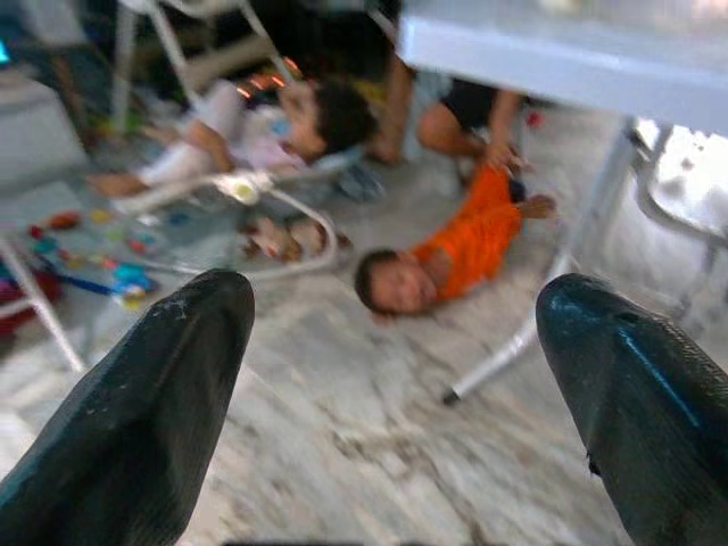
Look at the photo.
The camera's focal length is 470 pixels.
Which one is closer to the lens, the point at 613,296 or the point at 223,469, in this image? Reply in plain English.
The point at 613,296 is nearer.
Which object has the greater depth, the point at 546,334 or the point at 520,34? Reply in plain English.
I'd go with the point at 520,34.
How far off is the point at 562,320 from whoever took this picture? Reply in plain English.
I'd estimate 9.1 cm.
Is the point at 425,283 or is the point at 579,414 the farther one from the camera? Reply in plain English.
The point at 425,283, it's more distant.
